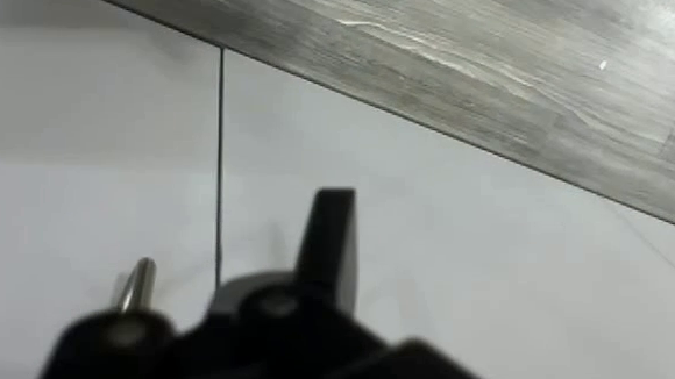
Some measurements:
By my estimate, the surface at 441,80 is 1.014 meters from the camera.
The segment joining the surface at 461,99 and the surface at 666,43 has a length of 0.282 meters.
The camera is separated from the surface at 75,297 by 0.353 meters.
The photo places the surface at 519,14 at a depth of 1.002 meters.
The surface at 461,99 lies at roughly 1.028 meters from the camera.
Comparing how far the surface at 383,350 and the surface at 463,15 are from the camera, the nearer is the surface at 383,350.
